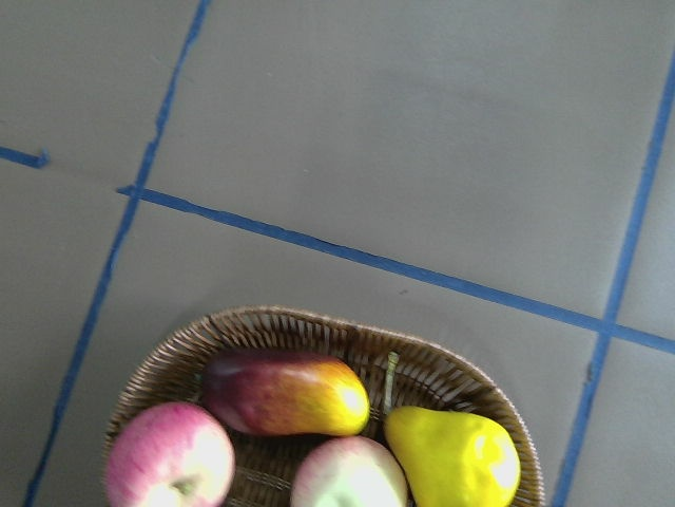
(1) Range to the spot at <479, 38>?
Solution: 41.1 cm
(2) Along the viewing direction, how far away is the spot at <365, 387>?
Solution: 37.6 cm
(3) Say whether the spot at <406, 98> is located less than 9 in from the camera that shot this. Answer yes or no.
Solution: no
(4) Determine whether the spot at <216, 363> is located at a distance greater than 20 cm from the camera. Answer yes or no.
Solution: yes
